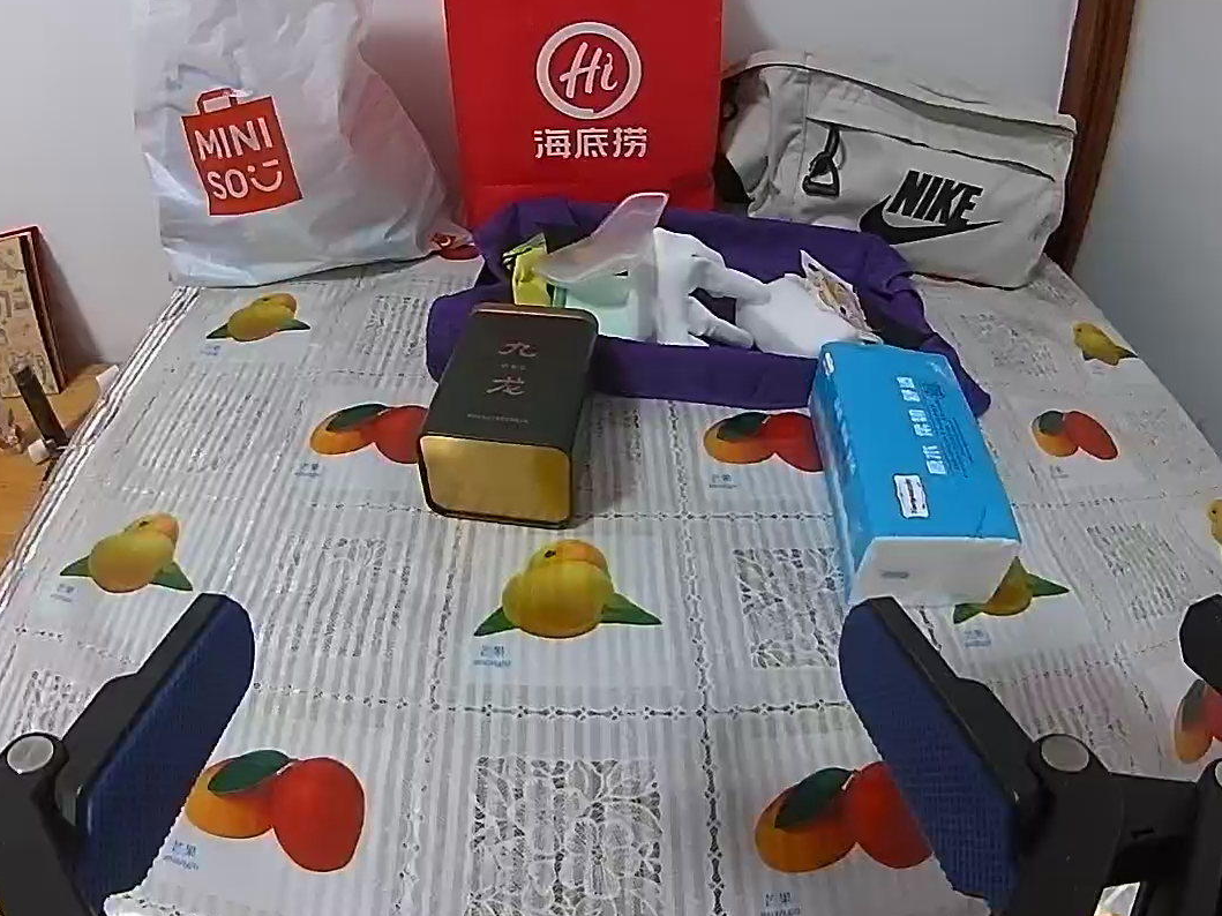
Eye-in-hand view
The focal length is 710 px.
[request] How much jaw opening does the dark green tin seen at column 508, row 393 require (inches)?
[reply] The dark green tin seen at column 508, row 393: about 3.1 inches.
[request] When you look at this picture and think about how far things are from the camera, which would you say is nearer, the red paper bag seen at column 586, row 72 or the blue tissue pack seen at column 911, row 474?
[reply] The blue tissue pack is nearer.
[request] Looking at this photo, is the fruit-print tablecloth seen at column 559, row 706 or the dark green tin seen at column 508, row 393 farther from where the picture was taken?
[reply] My answer is the dark green tin.
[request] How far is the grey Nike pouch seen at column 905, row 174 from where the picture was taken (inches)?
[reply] Its depth is about 21.4 inches.
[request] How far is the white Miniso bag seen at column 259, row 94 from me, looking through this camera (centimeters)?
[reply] Somewhere near 45.4 centimeters.
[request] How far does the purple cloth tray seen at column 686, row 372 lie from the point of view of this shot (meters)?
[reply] I'd say 0.450 meters.
